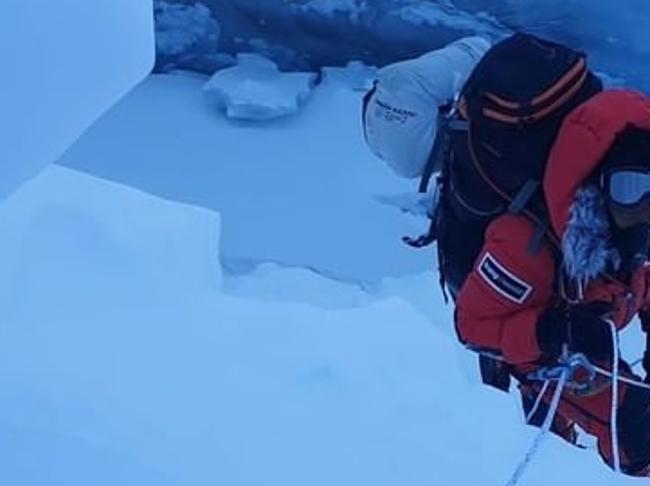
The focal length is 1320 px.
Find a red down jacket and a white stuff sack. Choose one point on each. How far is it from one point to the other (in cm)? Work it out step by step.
Red down jacket: pixel (573, 242), depth ≈ 280.2 cm
White stuff sack: pixel (416, 103), depth ≈ 305.5 cm
Difference across the image ≈ 49.3 cm
Depth difference = 305.5 - 280.2 = 25.3 cm
Straight-line distance = √(difference across the image² + depth difference²) = √(49.3² + 25.3²) = 55.4 cm
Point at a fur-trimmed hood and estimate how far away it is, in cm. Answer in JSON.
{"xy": [587, 193], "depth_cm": 277.3}
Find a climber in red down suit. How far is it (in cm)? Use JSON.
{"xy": [596, 272], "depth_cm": 284.3}
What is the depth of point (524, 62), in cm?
285.3
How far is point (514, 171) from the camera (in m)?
2.916
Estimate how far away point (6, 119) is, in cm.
202.4
